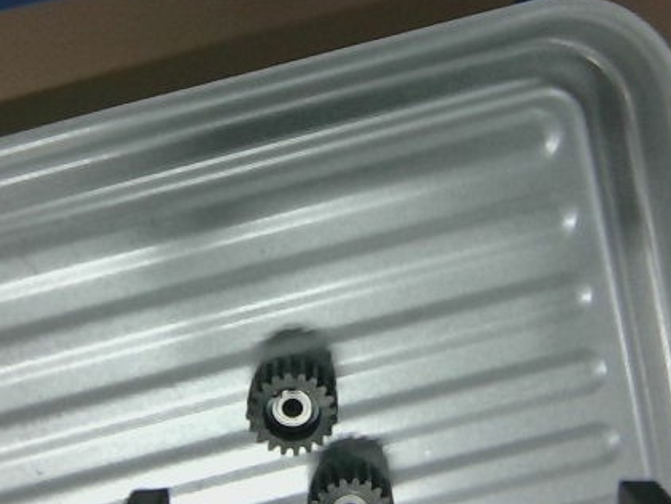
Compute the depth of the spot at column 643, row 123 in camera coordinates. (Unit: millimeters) ~172 millimeters
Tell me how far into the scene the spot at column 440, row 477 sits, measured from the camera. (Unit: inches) ~7.5 inches
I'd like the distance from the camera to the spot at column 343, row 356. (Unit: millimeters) ~183 millimeters
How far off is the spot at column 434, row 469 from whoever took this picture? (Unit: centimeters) ~19.0 centimeters
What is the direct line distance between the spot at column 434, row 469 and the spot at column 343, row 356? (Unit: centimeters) ~3.8 centimeters
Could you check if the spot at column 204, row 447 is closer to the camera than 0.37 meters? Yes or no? Yes
